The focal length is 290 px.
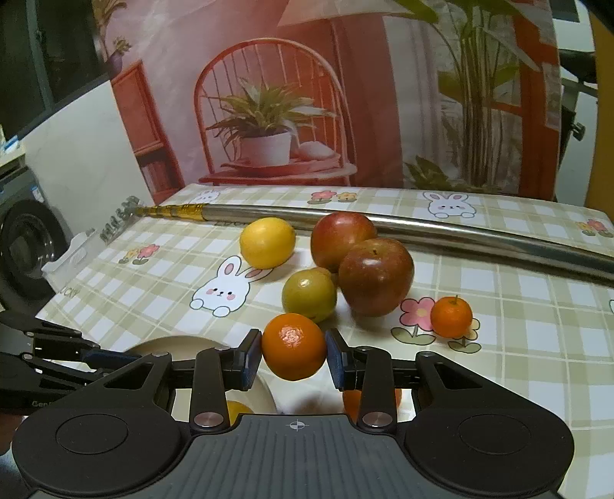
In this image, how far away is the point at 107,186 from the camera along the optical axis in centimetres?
118.2

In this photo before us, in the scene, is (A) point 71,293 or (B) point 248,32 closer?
(A) point 71,293

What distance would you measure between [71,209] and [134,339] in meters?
1.415

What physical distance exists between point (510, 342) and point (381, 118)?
0.526 meters

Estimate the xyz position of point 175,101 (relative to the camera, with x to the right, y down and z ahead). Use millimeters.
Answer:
(-339, -471, 657)

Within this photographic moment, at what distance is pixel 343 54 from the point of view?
1.531 ft

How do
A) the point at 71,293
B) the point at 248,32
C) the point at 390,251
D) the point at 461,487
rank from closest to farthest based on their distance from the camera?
the point at 461,487
the point at 390,251
the point at 71,293
the point at 248,32

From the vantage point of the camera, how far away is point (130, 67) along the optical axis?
60.5 centimetres

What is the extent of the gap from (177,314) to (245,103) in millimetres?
556

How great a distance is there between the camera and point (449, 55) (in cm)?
38.5

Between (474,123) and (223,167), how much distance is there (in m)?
0.654

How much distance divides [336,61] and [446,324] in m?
0.559

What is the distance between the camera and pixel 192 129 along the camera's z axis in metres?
0.708

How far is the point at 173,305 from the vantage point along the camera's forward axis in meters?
0.311

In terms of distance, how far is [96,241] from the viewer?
108.5 centimetres

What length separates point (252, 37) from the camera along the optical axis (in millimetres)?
489

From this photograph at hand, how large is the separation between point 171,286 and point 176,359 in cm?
13.6

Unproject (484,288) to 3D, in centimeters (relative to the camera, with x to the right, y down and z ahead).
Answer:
(18.1, 1.9, 23.0)

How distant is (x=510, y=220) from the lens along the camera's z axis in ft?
0.988

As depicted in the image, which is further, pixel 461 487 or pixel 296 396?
pixel 296 396

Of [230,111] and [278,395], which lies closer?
[278,395]

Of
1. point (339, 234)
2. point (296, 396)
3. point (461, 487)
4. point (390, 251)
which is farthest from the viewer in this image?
point (339, 234)

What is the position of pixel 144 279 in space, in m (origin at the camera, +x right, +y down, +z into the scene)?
(-0.217, 0.016, 0.371)
